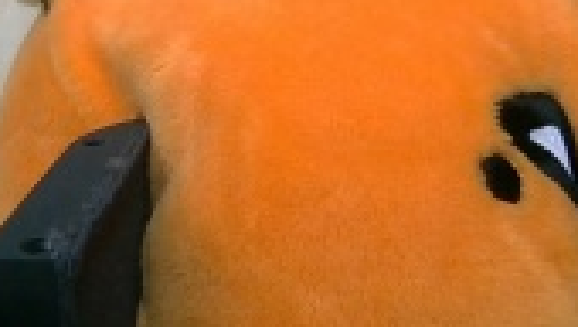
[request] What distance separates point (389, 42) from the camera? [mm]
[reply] 83 mm
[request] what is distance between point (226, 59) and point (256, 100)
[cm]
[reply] 0.7 cm
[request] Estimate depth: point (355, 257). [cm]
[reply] 7.5 cm
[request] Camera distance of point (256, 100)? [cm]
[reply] 8.3 cm
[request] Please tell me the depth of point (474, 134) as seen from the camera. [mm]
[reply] 80 mm
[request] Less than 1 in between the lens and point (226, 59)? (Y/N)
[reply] N
